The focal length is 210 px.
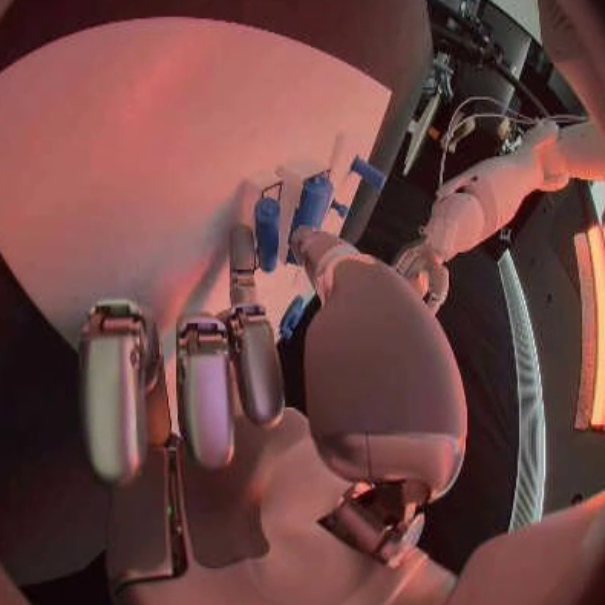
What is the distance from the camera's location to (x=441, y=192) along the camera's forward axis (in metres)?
0.357

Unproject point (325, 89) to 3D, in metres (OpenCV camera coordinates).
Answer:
(0.020, -0.124, 0.119)

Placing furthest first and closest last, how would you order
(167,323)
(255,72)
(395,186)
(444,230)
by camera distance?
(395,186), (444,230), (167,323), (255,72)

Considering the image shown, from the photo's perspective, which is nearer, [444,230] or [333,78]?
[333,78]

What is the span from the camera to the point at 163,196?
70 millimetres

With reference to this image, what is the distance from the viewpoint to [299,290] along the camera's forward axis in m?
0.350

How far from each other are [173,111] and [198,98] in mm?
12

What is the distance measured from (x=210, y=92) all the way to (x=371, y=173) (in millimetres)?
204

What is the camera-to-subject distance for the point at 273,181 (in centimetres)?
11.5

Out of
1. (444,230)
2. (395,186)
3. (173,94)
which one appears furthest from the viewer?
(395,186)

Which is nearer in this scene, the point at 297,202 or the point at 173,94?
the point at 173,94

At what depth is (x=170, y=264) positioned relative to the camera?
93mm

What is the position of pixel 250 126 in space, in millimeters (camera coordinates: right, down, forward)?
(-26, -74, 89)

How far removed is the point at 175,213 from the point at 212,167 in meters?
0.025

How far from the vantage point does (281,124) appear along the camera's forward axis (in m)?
0.107

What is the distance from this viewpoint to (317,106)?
12.4cm

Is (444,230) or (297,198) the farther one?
(444,230)

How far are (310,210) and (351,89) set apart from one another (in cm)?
10.9

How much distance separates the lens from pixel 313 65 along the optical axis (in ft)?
0.315

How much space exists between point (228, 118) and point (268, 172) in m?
0.047

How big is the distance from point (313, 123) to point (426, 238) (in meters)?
0.347

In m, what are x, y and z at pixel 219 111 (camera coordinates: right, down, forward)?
(-0.035, -0.068, 0.071)

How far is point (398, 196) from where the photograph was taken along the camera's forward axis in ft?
5.741
